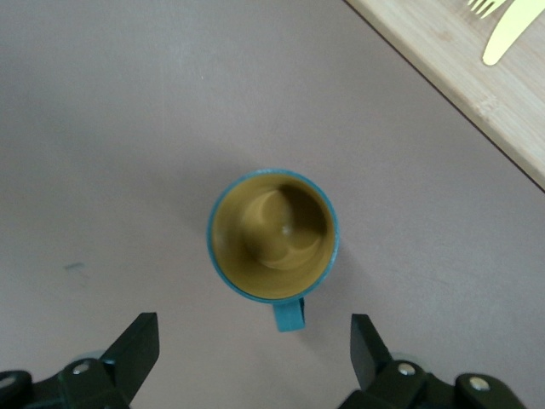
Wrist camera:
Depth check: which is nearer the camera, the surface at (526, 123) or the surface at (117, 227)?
surface at (526, 123)
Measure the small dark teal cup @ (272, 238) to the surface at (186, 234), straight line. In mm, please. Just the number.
81
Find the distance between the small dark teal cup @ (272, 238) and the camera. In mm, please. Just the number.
299
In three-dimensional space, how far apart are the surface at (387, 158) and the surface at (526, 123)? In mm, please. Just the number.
113
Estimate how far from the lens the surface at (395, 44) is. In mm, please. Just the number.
290
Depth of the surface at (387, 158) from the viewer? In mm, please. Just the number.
293
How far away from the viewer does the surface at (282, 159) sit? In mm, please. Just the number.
302
